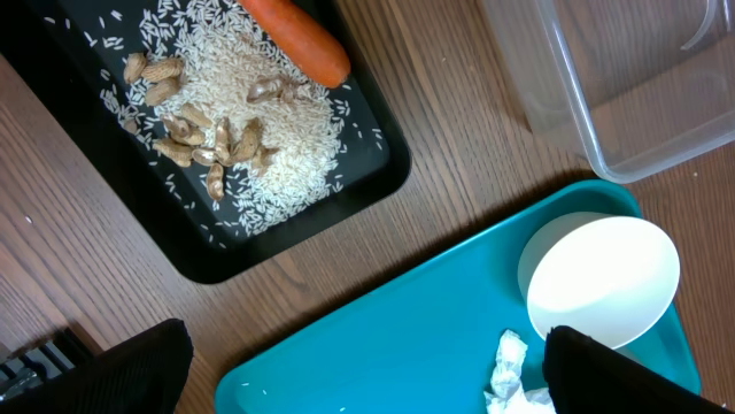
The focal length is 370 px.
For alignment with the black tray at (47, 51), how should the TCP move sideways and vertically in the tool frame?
left by 21.1 centimetres / up by 5.8 centimetres
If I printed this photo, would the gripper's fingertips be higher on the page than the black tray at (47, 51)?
no
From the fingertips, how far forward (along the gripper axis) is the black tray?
19.2 centimetres
